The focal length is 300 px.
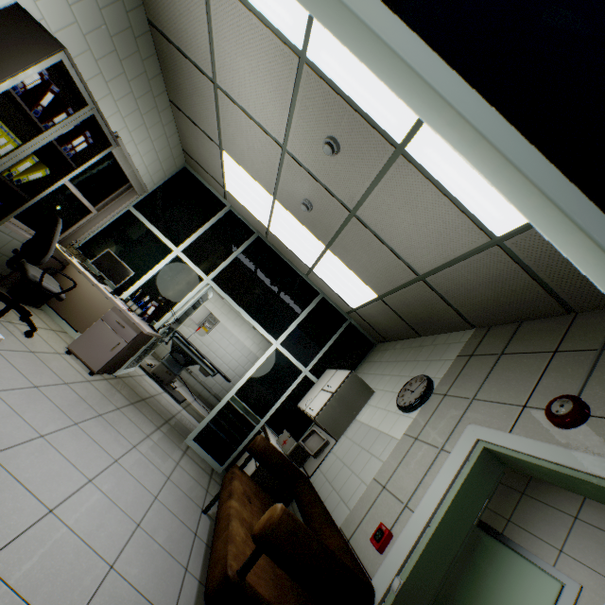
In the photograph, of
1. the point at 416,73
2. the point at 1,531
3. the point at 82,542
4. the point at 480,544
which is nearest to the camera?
the point at 416,73

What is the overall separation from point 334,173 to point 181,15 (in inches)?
78.8

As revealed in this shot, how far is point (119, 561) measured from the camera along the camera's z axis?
1.92 meters

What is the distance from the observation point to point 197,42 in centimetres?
293

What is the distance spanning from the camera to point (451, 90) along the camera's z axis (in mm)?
580

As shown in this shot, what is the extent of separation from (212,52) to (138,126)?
1823 millimetres

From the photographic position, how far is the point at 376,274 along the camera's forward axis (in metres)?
3.80

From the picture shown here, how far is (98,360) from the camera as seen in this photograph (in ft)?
12.9

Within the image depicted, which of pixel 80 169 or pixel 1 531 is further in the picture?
pixel 80 169

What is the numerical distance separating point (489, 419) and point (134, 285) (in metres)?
5.00

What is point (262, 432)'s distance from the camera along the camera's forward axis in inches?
186

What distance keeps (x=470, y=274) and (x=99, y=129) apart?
4.19m

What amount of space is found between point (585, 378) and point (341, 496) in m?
2.21

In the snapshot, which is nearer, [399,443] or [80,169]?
[399,443]

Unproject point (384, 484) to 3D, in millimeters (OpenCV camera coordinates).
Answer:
(688, 1531, 2545)

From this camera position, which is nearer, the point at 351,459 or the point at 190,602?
the point at 190,602

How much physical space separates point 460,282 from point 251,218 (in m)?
3.62

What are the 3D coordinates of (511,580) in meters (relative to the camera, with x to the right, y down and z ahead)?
(2.88, 3.83, 4.16)

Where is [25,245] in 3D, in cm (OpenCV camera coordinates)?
(-297, -61, 324)

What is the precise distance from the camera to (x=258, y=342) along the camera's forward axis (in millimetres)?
8672

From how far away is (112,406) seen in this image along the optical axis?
3668mm

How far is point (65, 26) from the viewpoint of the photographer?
2730 mm

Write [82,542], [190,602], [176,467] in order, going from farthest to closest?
[176,467] > [190,602] > [82,542]
